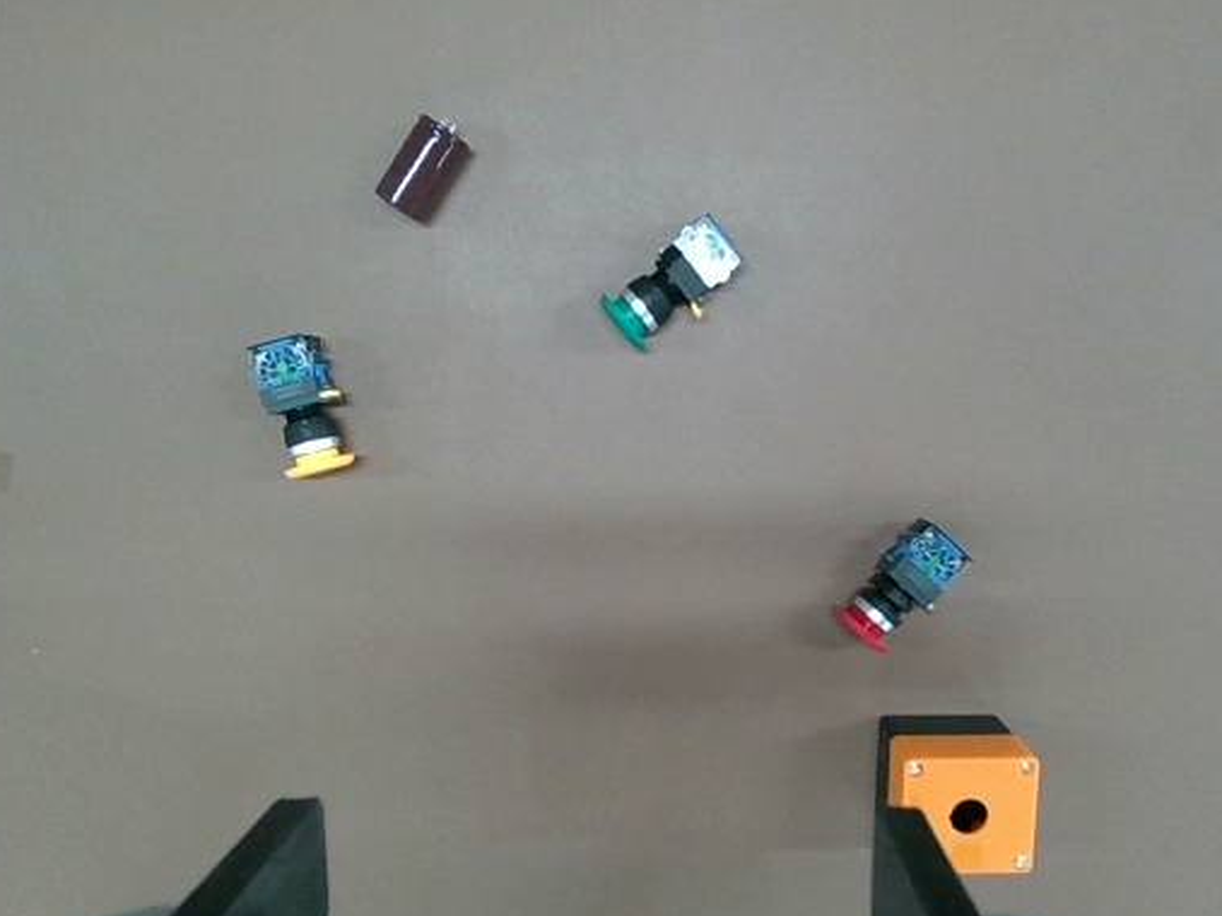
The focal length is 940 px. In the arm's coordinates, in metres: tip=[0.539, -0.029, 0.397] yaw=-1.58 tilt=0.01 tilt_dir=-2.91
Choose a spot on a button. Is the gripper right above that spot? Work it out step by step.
Button: at (302, 401)
Going straight down, the gripper lands at: (643, 504)
Error right in the image ≈ -0.191 m
Error up in the image ≈ 0.066 m
Image right, in the arm's axes = (cos(yaw), sin(yaw)) = (cos(-1.58), sin(-1.58)) = (-0.009, -1.000)
Image up, in the arm's axes = (-sin(yaw), cos(yaw)) = (1.000, -0.009)
Move = error right * image right + error up * image up = -0.191 * (-0.009, -1.000) + 0.066 * (1.000, -0.009) = (0.068, 0.190) m
Goal = tip + move = (0.539, -0.029) + (0.068, 0.190) = (0.607, 0.161) m
Distance to move = sqrt(0.068^2 + 0.190^2) = 0.202 m
Lined up (within 0.02 m)? 0.202 >= 0.02, so no
